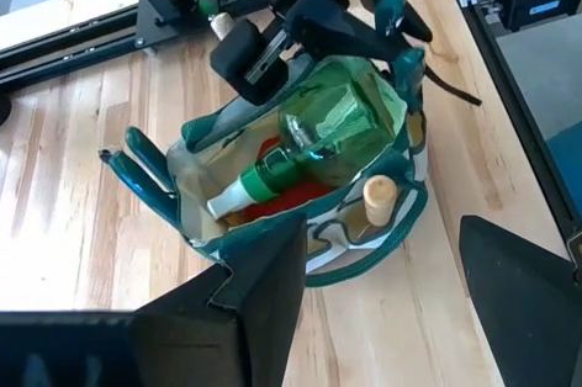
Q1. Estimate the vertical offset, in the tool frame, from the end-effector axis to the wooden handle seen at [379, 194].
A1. down by 44 millimetres

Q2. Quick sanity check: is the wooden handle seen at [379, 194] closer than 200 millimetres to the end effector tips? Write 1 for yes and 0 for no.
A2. 1

